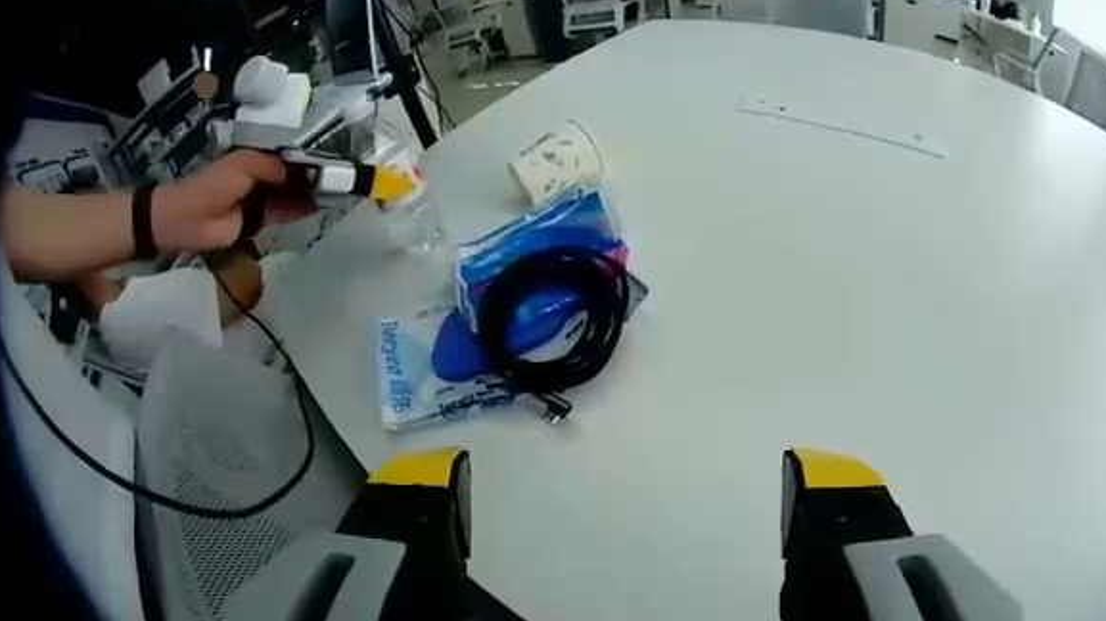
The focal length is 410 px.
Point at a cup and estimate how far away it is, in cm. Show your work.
Location: (564, 160)
Endpoints: (522, 188), (594, 145)
Size in the image = sqrt((594 - 522)^2 + (188 - 145)^2) = 84 px
True size ≈ 8.3 cm
Distance = focal length * true size / size in the image = 410 * 8.3 / 84 = 40.5 cm
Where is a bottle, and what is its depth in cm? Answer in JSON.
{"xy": [414, 223], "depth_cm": 36.1}
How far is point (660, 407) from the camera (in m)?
0.239
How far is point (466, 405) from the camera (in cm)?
25.1
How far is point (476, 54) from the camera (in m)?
3.808
